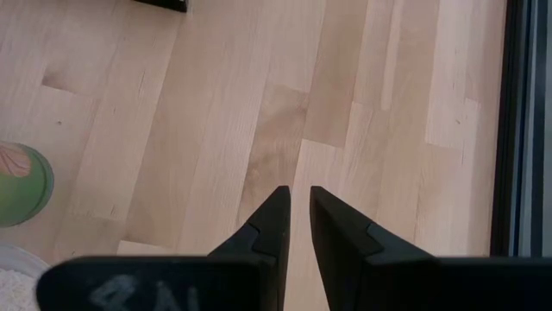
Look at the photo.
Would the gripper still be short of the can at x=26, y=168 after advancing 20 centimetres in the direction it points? no
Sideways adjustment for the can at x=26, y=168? left by 19.2 centimetres
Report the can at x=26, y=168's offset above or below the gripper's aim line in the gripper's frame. down by 2.4 centimetres
